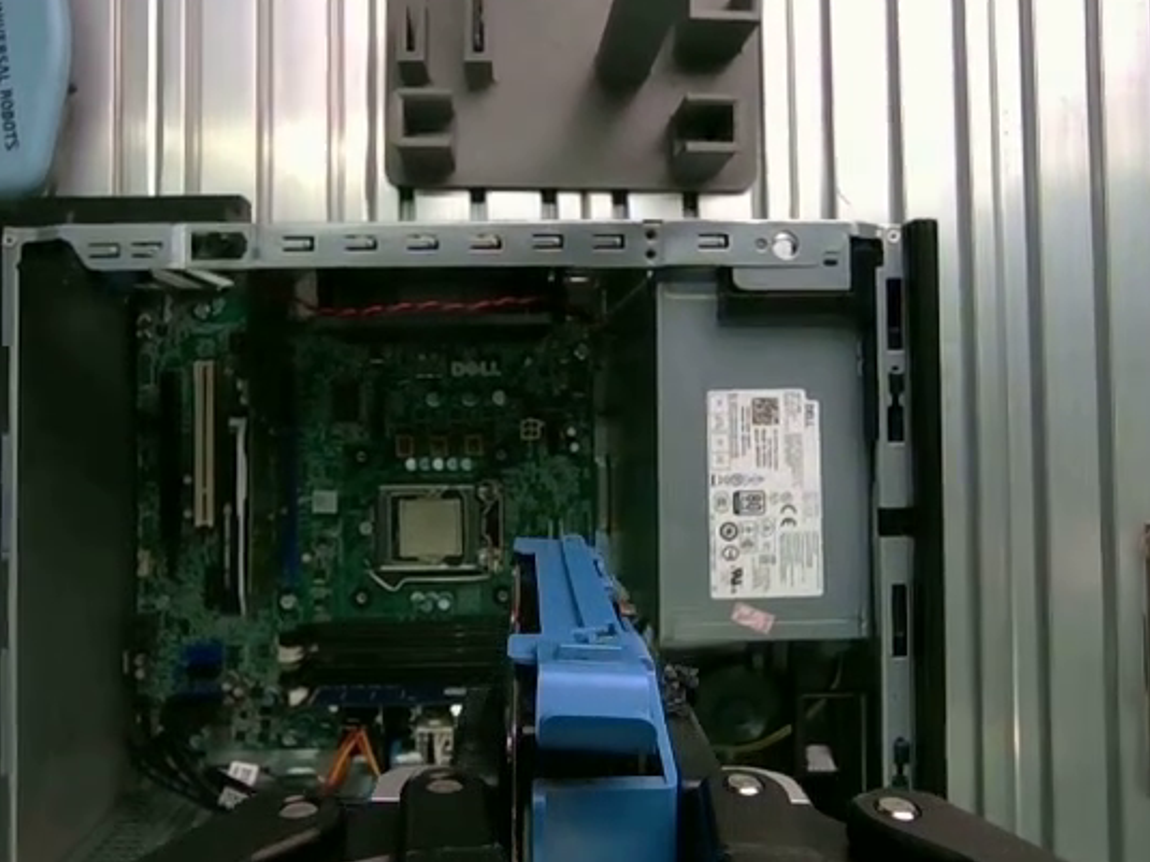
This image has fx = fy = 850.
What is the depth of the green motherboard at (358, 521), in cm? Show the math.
True span ≈ 24.1 cm
Opposite edges: (138, 519), (591, 524)
Span in the image = sqrt((591 - 138)^2 + (524 - 519)^2) = 453 px
Depth = focal length * true span / span in the image = 850 * 24.1 / 453 = 45.2 cm
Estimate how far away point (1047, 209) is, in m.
0.484
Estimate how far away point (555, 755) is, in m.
0.127
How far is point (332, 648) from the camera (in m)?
0.444
